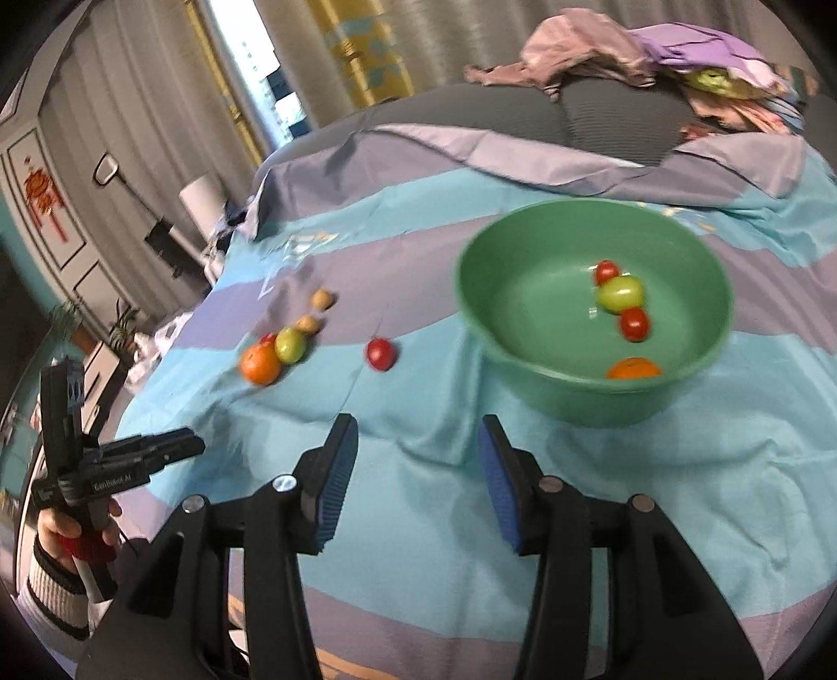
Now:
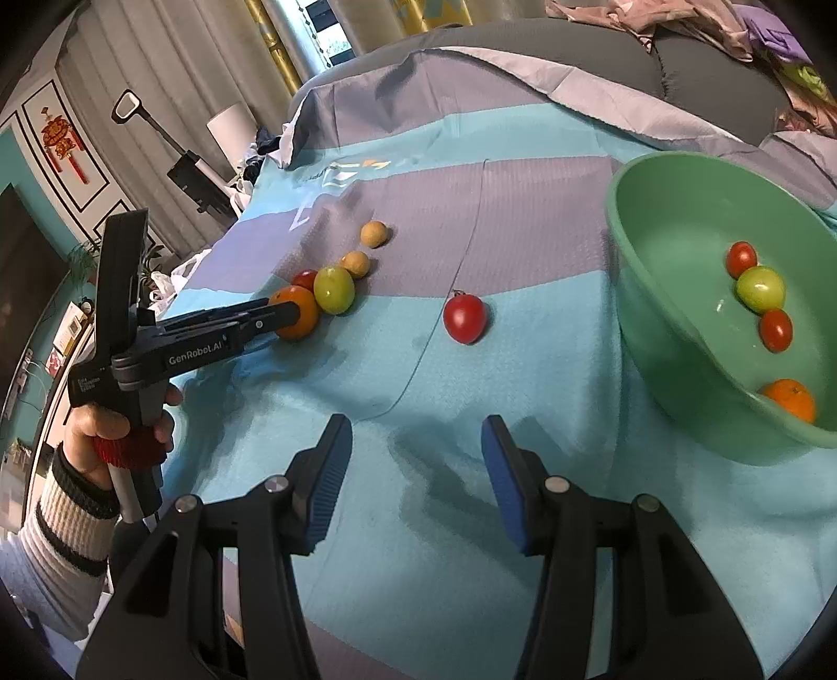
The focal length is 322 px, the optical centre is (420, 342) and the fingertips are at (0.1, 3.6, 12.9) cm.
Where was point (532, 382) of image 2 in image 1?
[420, 390]
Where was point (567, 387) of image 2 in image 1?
[440, 390]
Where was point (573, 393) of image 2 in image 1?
[441, 393]
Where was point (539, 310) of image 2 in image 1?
[428, 342]
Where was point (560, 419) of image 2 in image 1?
[432, 410]
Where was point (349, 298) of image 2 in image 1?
[301, 351]
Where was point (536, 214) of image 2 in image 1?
[437, 272]
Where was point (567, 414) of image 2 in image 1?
[437, 407]
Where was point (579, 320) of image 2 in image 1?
[450, 346]
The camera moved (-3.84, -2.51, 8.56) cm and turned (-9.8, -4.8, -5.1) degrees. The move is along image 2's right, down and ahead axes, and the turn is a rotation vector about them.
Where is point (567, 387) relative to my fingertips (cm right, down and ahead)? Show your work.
Same point in image 1: (440, 390)
Lens distortion: too large to triangulate
Depth by eye ≈ 13.7 cm
Right of the camera ≈ 6.8 cm
Down from the camera ≈ 2.1 cm
From the fingertips = (right, down, depth) − fingertips = (6.8, 2.1, 13.7) − (0.1, 3.6, 12.9) = (6.7, -1.5, 0.8) cm
Between the fingers? no
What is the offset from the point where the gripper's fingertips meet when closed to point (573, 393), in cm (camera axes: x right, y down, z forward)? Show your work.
Same point in image 1: (441, 393)
Lens distortion: too large to triangulate
Depth by eye ≈ 13.3 cm
Right of the camera ≈ 7.0 cm
Down from the camera ≈ 2.3 cm
From the fingertips = (right, down, depth) − fingertips = (7.0, 2.3, 13.3) − (0.1, 3.6, 12.9) = (6.9, -1.3, 0.4) cm
Between the fingers? no
